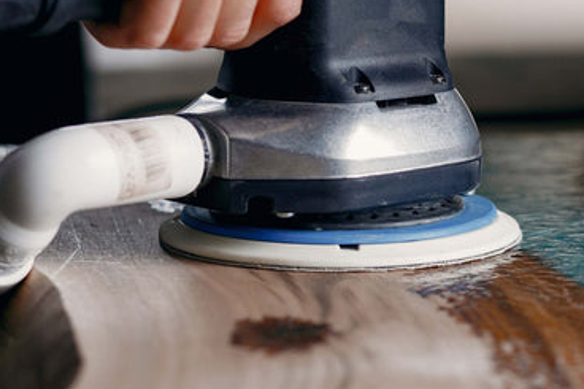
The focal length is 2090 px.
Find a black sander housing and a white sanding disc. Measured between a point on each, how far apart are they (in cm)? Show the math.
Black sander housing: at (346, 45), depth ~ 89.7 cm
White sanding disc: at (345, 254), depth ~ 87.7 cm
Difference in the image plane ~ 8.9 cm
Depth difference = 89.7 - 87.7 = 2.0 cm
Distance = sqrt(difference in the image plane**2 + depth difference**2) = sqrt(8.9**2 + 2.0**2) = 9.1 cm
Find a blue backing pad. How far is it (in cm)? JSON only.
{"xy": [351, 235], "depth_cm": 88.8}
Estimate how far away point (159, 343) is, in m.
0.773
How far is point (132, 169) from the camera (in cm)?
84.0
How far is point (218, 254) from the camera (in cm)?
88.2
